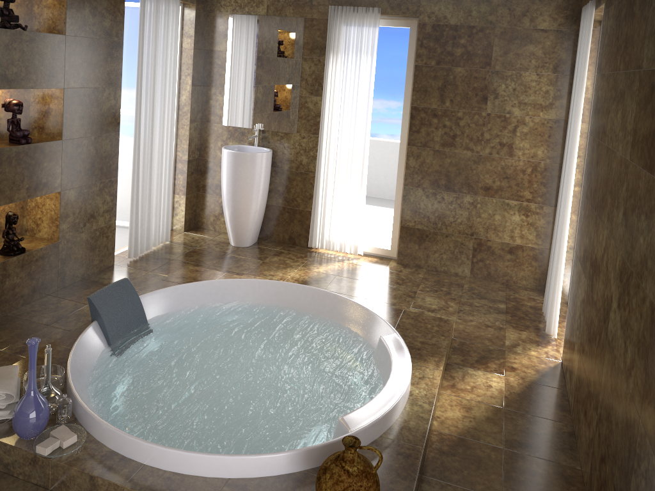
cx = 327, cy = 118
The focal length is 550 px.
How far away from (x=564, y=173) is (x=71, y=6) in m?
3.58

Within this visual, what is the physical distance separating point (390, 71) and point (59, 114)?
17.2 meters

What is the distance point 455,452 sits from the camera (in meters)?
2.52

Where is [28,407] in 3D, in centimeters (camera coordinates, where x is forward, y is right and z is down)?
(220, -119, 115)

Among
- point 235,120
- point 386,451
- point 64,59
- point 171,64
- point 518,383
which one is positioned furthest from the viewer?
point 235,120

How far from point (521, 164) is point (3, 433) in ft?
12.6

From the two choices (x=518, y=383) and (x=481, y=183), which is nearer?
(x=518, y=383)

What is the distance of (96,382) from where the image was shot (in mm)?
2694

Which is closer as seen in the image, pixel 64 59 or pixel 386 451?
pixel 386 451

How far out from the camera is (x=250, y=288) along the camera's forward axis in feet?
12.4

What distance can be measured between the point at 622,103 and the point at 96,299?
2890mm

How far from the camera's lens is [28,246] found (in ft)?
12.2

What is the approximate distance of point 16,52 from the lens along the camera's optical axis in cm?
337

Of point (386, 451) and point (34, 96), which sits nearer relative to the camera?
point (386, 451)

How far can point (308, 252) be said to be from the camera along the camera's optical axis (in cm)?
507

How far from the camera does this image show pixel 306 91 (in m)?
5.11

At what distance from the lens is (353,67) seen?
16.3 feet

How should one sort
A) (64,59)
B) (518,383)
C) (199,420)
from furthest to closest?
(64,59) → (518,383) → (199,420)

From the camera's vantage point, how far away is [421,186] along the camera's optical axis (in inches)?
190

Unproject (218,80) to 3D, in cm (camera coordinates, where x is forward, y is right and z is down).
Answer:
(539, -106, -37)

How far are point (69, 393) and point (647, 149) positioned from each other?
2589 millimetres

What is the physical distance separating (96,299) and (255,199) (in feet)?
6.56

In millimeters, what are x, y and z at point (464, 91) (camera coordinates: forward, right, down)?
(4670, 1154, -231)
